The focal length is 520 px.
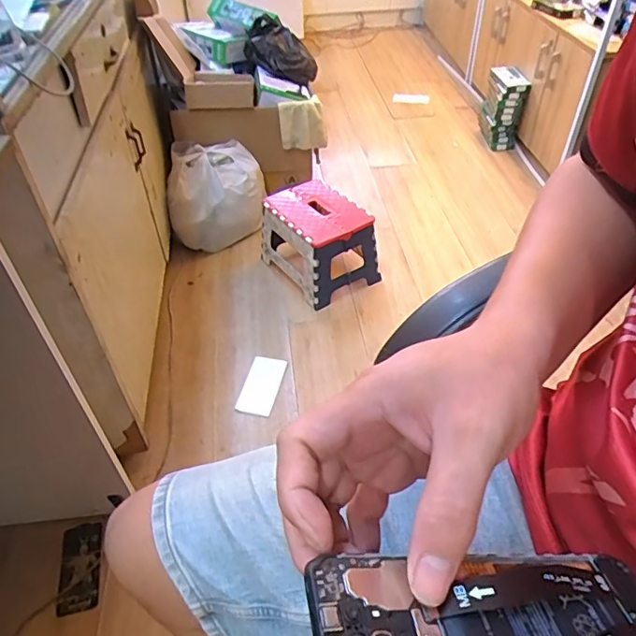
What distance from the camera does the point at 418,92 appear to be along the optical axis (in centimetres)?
244.8

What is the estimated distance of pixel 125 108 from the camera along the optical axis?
125.9cm

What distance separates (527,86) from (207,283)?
1.338m

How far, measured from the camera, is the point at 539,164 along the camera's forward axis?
181.6 centimetres

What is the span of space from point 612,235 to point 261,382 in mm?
963

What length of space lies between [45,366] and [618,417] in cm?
75.4

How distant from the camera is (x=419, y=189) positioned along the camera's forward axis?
1.884m

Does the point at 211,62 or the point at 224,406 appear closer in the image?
the point at 224,406

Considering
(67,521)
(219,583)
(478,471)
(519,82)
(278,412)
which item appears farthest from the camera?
(519,82)

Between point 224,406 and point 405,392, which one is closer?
point 405,392

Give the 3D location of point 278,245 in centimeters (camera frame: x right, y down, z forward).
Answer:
(-11.8, -21.6, 155.7)

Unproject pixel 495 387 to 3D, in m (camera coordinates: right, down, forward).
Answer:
(0.078, 0.031, 0.231)

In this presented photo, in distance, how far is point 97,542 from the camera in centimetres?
99.2

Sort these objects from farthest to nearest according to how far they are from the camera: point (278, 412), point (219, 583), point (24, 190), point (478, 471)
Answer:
point (278, 412) → point (24, 190) → point (219, 583) → point (478, 471)

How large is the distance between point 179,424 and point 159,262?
531mm

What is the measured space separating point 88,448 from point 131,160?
28.26 inches

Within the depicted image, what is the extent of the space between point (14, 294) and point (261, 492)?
453mm

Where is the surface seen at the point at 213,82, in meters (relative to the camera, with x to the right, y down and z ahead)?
(-0.350, -0.790, 1.755)

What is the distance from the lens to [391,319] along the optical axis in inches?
55.16

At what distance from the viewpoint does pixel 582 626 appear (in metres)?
0.215

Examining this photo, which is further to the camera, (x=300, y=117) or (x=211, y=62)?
(x=211, y=62)

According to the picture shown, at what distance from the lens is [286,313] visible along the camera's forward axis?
1.431 meters

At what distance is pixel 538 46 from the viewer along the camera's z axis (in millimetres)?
1814
